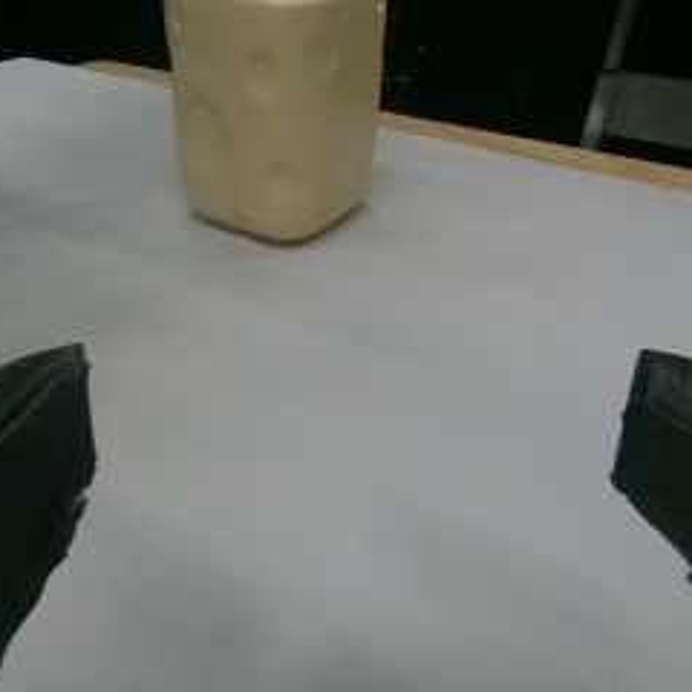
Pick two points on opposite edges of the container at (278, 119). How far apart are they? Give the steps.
Actual size ≈ 9.7 cm
Edges: (177, 122), (376, 122)
Apparent size = 376 - 177 = 199 px
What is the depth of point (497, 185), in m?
0.373
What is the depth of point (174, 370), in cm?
23.7
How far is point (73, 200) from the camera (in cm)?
36.1
